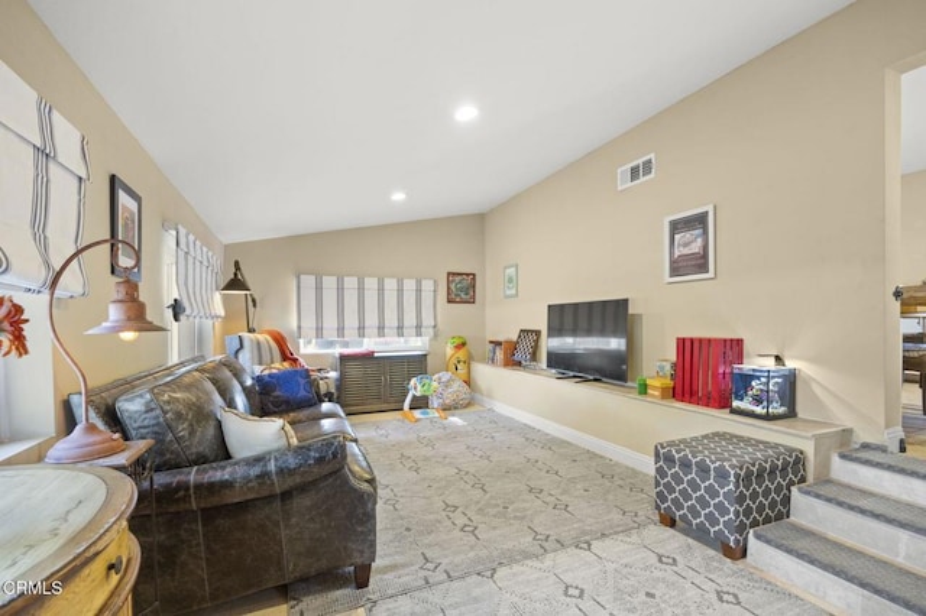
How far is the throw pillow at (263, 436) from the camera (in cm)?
182.6
